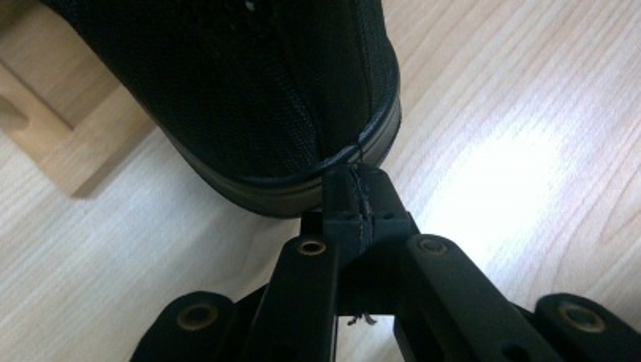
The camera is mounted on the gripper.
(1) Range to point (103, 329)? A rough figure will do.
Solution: Around 15 cm.
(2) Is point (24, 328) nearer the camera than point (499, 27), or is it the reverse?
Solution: That's point (24, 328).
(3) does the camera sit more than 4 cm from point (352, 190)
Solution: Yes.
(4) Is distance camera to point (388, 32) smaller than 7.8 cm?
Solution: No.
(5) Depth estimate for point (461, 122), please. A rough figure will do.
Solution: 16 cm from the camera.
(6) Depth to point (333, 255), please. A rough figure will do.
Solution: Looks like 7 cm.
